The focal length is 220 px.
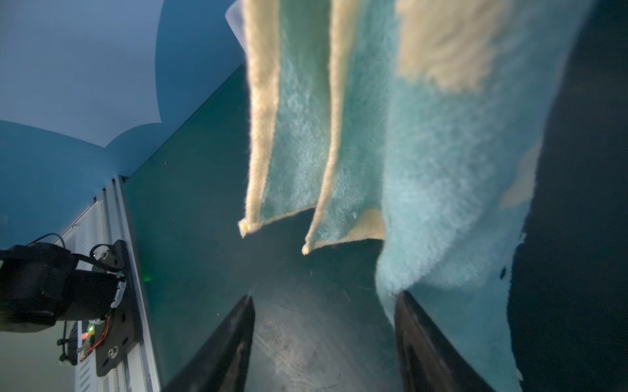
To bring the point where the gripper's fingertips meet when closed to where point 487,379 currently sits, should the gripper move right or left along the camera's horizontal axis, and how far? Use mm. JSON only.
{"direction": "right", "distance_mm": 109}

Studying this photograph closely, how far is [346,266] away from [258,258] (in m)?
0.122

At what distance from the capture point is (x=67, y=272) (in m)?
0.299

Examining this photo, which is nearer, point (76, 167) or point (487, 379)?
point (487, 379)

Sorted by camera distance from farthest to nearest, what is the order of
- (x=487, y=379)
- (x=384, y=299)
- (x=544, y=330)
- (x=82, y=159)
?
(x=82, y=159)
(x=544, y=330)
(x=487, y=379)
(x=384, y=299)

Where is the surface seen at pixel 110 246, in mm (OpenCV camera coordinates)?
(-377, 113, 403)

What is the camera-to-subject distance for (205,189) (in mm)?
405

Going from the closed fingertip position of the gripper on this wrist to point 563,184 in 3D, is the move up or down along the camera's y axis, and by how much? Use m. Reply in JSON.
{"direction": "up", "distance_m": 0.047}

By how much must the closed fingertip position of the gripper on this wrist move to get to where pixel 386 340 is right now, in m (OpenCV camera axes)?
(0.068, 0.091, 0.113)

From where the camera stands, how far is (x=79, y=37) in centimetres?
41.1

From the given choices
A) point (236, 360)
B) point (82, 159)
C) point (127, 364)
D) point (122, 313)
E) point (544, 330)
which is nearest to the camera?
point (236, 360)

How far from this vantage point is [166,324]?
1.011 ft

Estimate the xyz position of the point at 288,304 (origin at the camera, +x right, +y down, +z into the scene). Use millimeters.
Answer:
(-32, 135, 257)

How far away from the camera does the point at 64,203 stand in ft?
1.746

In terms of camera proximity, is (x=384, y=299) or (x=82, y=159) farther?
(x=82, y=159)

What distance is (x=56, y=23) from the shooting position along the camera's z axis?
38.7 cm

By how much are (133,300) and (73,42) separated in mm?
455

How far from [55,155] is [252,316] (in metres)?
0.673

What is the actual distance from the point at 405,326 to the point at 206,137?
503 millimetres

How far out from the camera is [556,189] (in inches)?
8.26

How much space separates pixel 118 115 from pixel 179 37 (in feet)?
0.718

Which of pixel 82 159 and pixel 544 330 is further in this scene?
pixel 82 159

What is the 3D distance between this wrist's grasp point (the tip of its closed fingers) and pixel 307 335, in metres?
0.175

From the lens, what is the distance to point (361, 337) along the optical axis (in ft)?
0.707

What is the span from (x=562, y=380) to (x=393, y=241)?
0.196 metres

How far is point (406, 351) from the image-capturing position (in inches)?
3.30

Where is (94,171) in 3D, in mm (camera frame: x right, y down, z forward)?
(-537, -21, 533)
